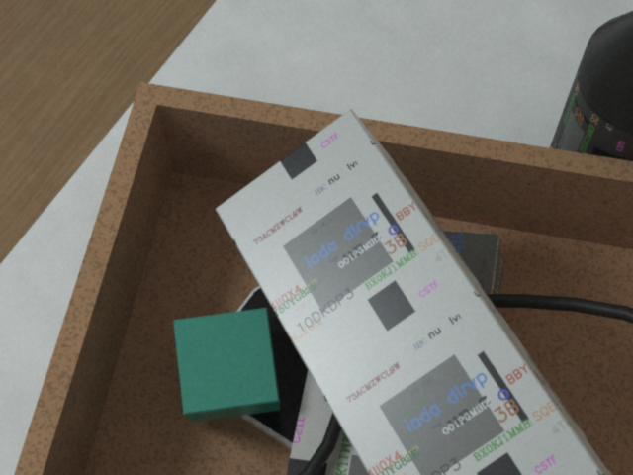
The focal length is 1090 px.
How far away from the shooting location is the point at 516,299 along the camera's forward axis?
0.532m

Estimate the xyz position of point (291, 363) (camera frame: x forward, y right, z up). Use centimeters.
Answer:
(58.7, -1.4, -6.8)

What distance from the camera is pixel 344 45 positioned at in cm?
69.6

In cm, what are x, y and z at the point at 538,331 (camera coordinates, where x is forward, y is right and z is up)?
(60.4, 12.3, -5.2)

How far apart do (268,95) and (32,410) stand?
238mm

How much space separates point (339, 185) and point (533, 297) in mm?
116

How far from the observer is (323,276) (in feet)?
1.571

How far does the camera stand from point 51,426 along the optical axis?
506 mm

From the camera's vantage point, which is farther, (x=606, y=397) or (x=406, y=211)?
(x=606, y=397)

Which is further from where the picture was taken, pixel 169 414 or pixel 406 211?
pixel 169 414

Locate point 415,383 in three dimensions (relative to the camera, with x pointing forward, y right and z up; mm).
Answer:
(449, 41, -60)

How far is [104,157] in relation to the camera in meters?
0.658

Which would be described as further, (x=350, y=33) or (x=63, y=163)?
(x=63, y=163)

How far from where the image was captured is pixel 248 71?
2.253ft

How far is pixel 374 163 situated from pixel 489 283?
108mm

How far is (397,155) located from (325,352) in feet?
0.510

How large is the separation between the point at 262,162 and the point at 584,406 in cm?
22.2

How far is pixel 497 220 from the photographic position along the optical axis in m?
0.626

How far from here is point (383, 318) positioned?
46.3cm

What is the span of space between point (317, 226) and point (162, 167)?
0.167 m

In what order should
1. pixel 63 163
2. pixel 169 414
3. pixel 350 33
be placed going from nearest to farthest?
pixel 169 414 → pixel 350 33 → pixel 63 163

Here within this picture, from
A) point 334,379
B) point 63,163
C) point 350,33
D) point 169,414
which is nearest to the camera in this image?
point 334,379

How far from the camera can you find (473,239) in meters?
0.568
